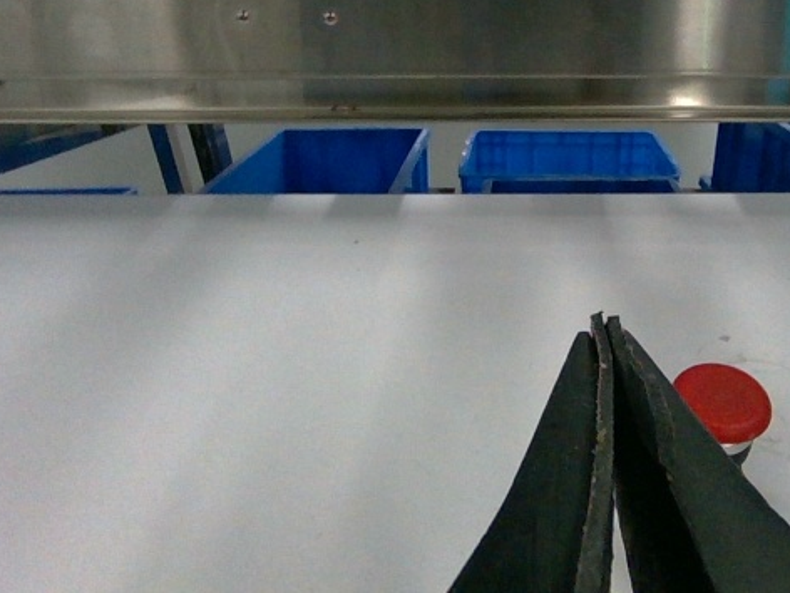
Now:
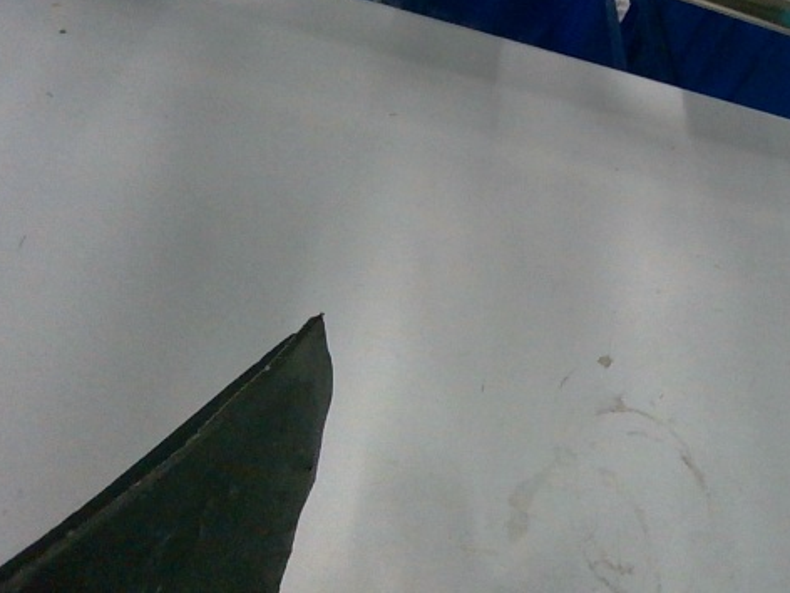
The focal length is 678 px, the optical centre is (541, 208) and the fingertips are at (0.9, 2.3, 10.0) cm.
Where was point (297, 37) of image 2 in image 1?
[479, 219]
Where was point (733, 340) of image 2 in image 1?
out of view
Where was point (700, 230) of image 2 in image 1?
[770, 262]
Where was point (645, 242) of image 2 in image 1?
[733, 275]
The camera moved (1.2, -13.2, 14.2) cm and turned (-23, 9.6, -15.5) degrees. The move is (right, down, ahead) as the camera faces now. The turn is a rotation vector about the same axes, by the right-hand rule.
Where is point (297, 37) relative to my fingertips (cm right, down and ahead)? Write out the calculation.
In image 1: (479, 219)
Lens distortion: small
Corrected for the turn = (479, 219) rotated by (23, -9.6, 15.5) degrees = (390, -105)
Disparity in y = -105 - 37 = -142 px
Pixels from centre = -105 - 208 = -313 px
Depth = (focal length * move down - pixels from centre * move ahead) / disparity = (678 * (-13.2) - (-313) * 14.2) / (-142) = (-8949.6 - (-4444.6)) / (-142) = -4505 / (-142) = 31.7 cm
Right of the camera = (x - centre x) * depth / focal length = (297 - 541) * 31.7 / 678 = -11.4 cm
Down from the camera = (y - centre y) * depth / focal length = (37 - 208) * 31.7 / 678 = -8.0 cm
From the fingertips = (right, down, depth) - fingertips = (-11.4, -8.0, 31.7) - (0.9, 2.3, 10.0) = (-12.3, -10.3, 21.7) cm
Between the fingers? no
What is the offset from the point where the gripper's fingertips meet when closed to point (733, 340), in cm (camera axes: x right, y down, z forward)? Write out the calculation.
In image 1: out of view, so can't triangulate
Depth: about 30.0 cm
Right of the camera = (x - centre x) * depth / focal length = (733 - 541) * 30.0 / 678 = 8.5 cm
Down from the camera = (y - centre y) * depth / focal length = (340 - 208) * 30.0 / 678 = 5.8 cm
From the fingertips = (right, down, depth) - fingertips = (8.5, 5.8, 30.0) - (0.9, 2.3, 10.0) = (7.6, 3.5, 20.0) cm
Between the fingers? no
